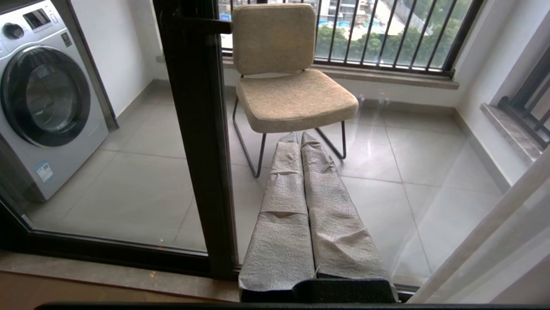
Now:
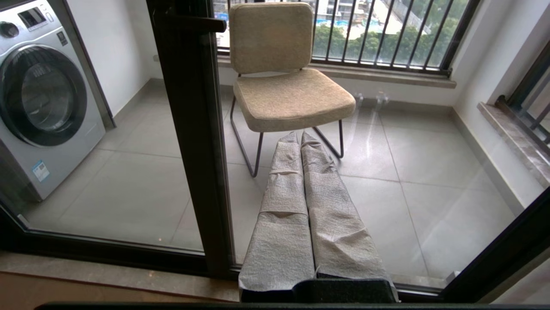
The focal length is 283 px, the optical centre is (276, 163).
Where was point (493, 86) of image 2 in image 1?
[495, 87]
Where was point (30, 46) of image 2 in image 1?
[34, 47]
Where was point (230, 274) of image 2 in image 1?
[233, 274]
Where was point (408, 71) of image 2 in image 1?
[411, 72]
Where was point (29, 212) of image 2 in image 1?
[33, 212]
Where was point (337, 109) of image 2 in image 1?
[340, 110]
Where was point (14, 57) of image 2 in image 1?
[19, 59]
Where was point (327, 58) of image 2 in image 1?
[330, 59]
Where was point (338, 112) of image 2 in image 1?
[341, 113]
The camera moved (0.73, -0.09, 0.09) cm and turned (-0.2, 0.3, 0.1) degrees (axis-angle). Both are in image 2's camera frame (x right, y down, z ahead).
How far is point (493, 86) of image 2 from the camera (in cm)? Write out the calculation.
In image 1: (495, 87)
Lens distortion: small
With the camera's turn undone = (495, 87) rotated by (0.2, -0.3, -0.1) degrees = (493, 86)
Parallax in x = 493 - 493 = 0 px, too small to triangulate
Depth ≈ 175.3 cm
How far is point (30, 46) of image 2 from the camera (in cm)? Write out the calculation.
In image 1: (34, 47)
Lens distortion: small
With the camera's turn undone = (34, 47) rotated by (0.2, -0.3, -0.1) degrees = (31, 46)
Parallax in x = 31 - 30 = 1 px, too small to triangulate
Depth ≈ 120.1 cm
